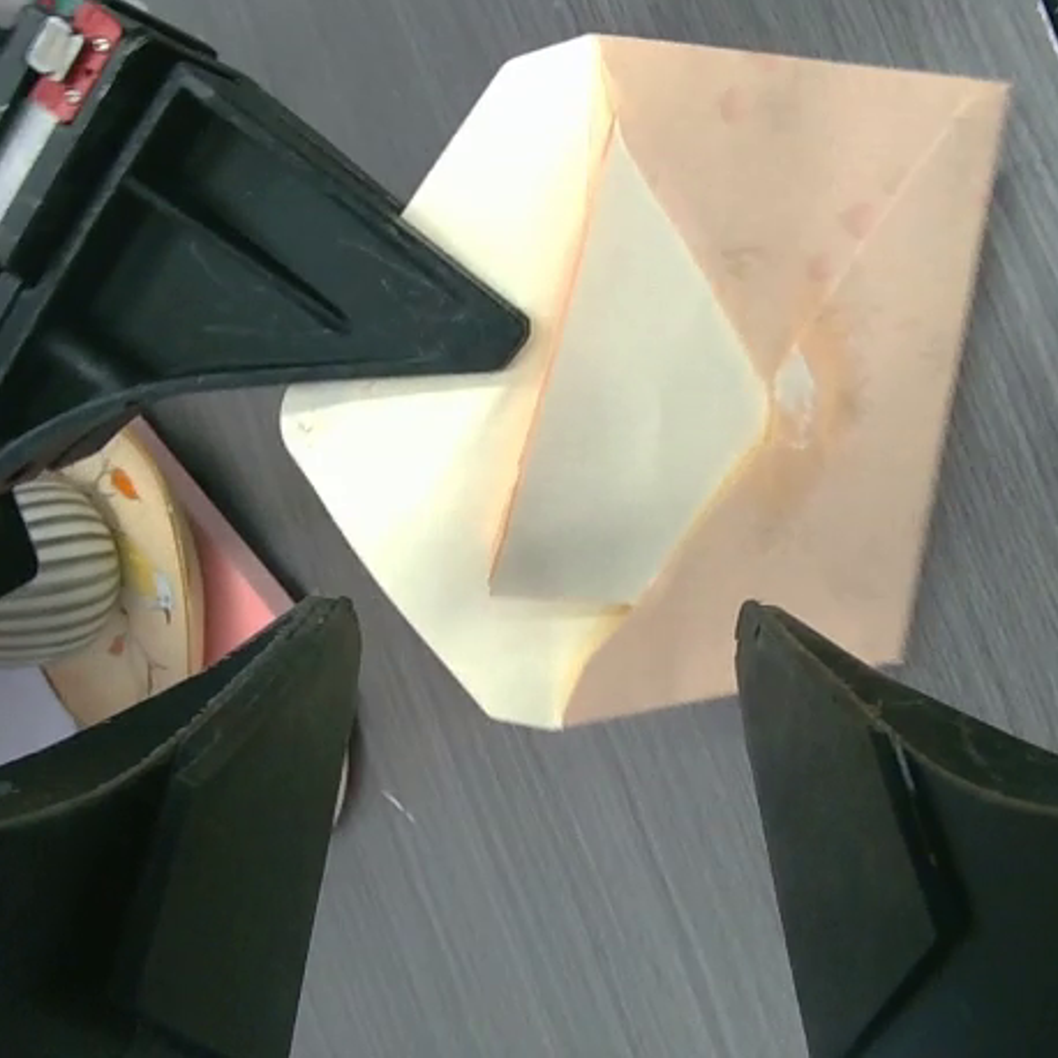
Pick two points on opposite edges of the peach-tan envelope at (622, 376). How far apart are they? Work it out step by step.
True span ≈ 15.3 cm
Endpoints: (557, 727), (684, 44)
Apparent span = √((684 − 557)² + (727 − 44)²) = 695 px
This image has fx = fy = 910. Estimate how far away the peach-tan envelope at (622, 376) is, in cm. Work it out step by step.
Depth = focal length × true span / apparent span = 910 × 15.3 / 695 = 20.0 cm
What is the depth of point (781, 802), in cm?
12.0
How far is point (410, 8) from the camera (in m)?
0.36
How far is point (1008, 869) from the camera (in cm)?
6.1
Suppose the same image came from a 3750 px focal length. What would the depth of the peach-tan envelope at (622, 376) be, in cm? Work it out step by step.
Depth = focal length × true span / apparent span = 3750 × 15.3 / 695 = 82.6 cm
